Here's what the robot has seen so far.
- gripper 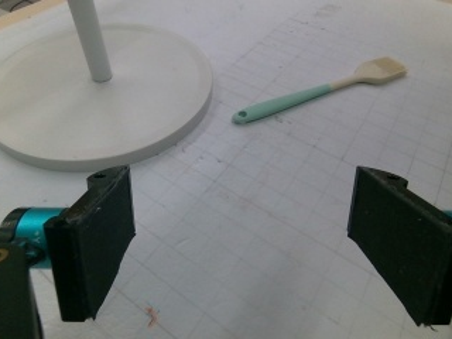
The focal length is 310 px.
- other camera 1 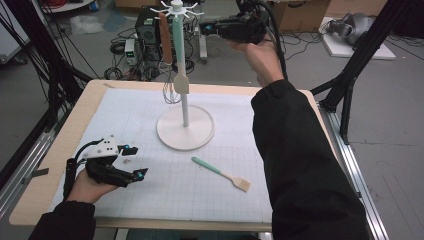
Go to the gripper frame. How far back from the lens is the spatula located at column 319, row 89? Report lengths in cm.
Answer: 30
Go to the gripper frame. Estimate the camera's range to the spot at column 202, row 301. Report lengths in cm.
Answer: 18
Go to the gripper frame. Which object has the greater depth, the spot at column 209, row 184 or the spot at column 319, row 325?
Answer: spot at column 209, row 184
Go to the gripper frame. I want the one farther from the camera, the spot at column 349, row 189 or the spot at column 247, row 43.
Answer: spot at column 247, row 43
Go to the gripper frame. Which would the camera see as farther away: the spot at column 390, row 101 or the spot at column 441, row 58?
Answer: spot at column 441, row 58
